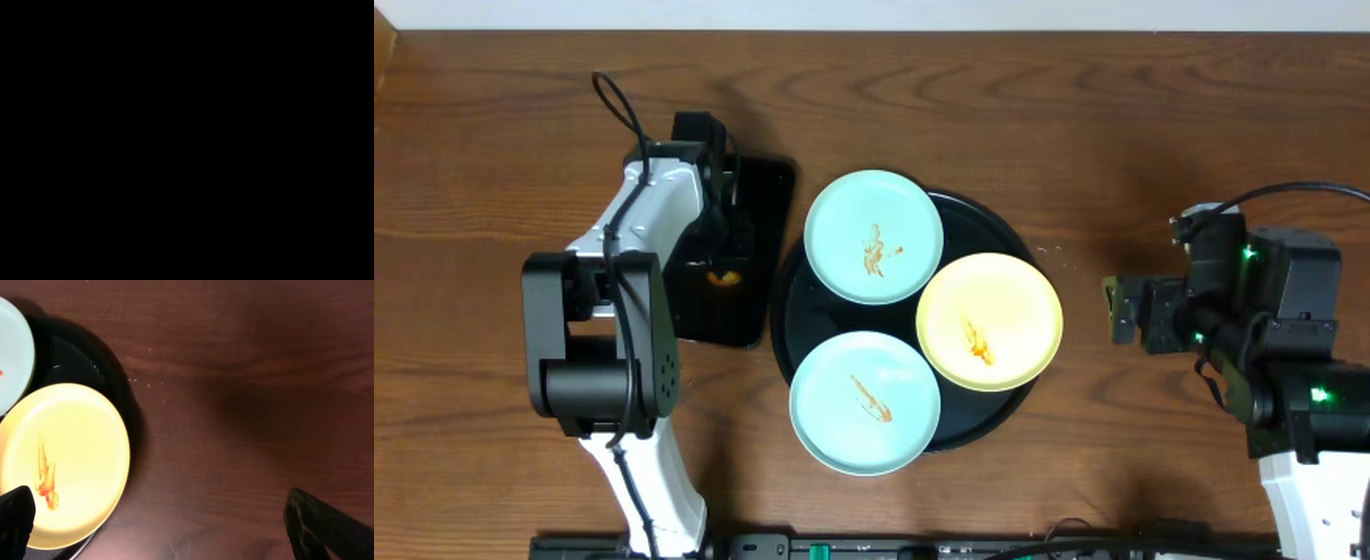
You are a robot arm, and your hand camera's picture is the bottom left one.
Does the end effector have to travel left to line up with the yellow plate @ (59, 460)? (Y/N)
Y
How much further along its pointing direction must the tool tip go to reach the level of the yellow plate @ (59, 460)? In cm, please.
Counting only the direction the gripper points, the yellow plate @ (59, 460) is ahead of the jaw tips by 18.4 centimeters.
